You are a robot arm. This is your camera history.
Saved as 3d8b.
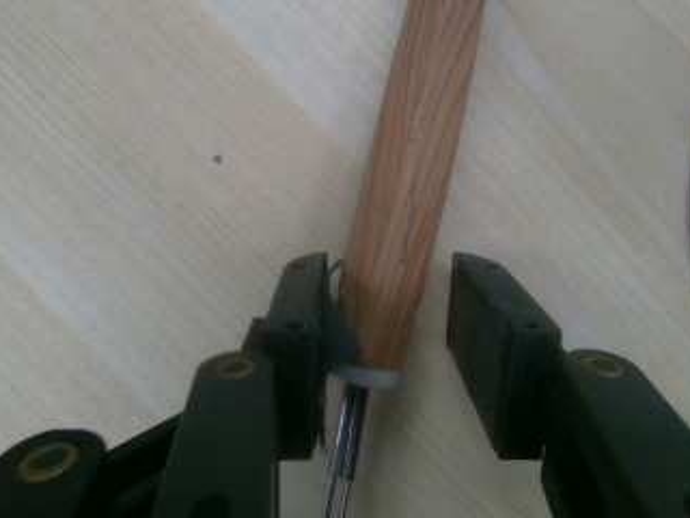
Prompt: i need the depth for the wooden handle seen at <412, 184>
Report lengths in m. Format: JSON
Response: {"value_m": 0.103}

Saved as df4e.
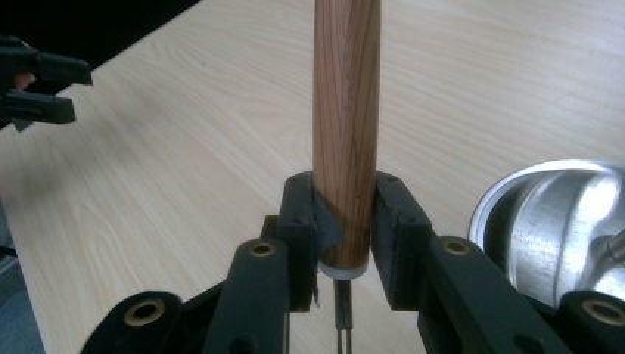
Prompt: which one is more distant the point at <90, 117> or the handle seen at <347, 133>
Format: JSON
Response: {"value": "point at <90, 117>"}

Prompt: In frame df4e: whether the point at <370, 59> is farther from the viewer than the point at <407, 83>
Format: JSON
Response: {"value": false}

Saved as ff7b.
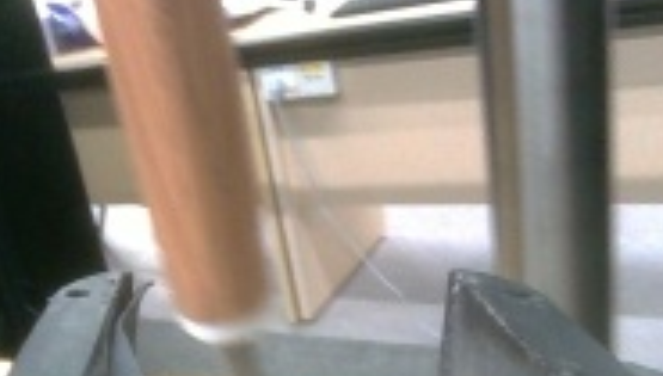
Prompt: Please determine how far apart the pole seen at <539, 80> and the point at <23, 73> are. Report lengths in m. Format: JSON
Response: {"value_m": 1.570}

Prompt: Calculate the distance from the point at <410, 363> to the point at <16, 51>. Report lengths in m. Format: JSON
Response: {"value_m": 1.255}

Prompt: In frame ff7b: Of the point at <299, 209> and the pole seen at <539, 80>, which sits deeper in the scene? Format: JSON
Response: {"value": "point at <299, 209>"}

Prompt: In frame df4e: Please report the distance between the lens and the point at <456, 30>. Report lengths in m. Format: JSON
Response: {"value_m": 0.316}

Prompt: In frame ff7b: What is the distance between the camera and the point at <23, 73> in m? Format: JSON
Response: {"value_m": 1.534}

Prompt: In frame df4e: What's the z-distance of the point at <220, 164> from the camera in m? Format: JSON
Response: {"value_m": 0.301}

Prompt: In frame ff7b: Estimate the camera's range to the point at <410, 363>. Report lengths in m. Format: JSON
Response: {"value_m": 2.091}

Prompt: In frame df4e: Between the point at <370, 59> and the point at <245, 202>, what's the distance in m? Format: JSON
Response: {"value_m": 0.207}

